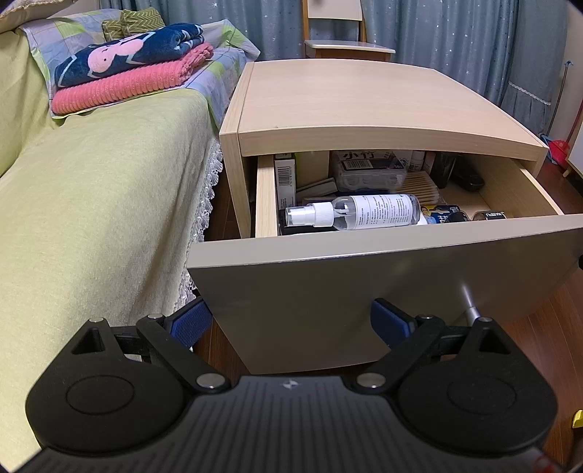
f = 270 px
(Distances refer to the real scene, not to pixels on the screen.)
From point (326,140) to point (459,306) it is 17.7 cm.
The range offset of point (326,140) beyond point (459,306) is 8.8 cm.
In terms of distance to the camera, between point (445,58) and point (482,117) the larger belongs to point (445,58).
